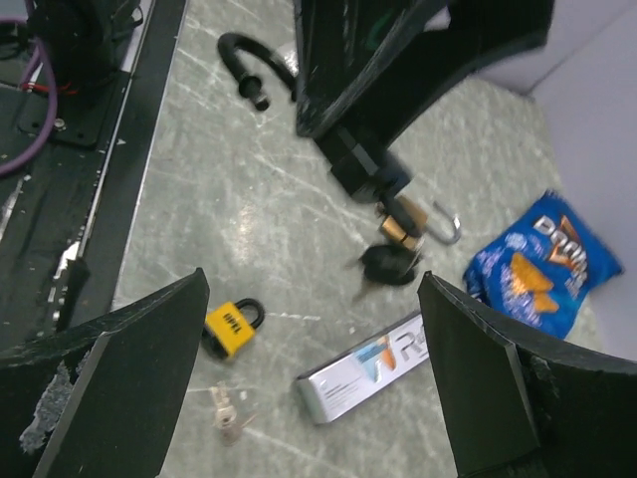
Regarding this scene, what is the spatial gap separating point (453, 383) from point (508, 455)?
0.033m

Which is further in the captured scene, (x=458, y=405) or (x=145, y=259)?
(x=145, y=259)

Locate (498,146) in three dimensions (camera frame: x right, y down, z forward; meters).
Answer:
(0.314, -0.164, 0.709)

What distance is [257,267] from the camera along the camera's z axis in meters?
0.443

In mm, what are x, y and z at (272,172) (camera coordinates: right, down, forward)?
(-68, -81, 497)

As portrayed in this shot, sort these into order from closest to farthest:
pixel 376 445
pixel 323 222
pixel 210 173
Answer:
pixel 376 445 → pixel 210 173 → pixel 323 222

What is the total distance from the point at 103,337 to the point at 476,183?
645 mm

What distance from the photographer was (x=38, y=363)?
0.217 ft

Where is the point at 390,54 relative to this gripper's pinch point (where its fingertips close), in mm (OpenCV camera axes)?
(32, -94, 12)

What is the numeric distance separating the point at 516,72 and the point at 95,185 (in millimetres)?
801

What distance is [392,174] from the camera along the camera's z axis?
186mm

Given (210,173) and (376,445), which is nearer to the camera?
(376,445)

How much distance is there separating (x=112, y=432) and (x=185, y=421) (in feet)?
1.028

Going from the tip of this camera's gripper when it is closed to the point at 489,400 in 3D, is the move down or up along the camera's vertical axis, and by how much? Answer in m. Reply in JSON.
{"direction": "down", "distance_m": 0.018}

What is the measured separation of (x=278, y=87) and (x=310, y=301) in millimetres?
307

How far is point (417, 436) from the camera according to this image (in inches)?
17.54

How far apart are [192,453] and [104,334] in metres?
0.325

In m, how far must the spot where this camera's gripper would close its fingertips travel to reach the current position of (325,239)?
0.344

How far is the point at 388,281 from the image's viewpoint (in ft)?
0.651

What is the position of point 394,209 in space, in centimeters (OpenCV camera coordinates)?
(3.3, -1.3, 18.8)

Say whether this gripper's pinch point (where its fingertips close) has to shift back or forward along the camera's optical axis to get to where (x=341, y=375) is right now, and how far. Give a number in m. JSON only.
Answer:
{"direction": "forward", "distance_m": 0.245}

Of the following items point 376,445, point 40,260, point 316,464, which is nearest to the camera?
point 40,260

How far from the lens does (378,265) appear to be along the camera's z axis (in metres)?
0.189

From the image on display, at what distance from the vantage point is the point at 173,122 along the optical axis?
46.7 centimetres

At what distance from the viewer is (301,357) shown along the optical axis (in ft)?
1.397

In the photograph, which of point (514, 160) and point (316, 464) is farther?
point (514, 160)

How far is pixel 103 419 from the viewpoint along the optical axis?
83 millimetres
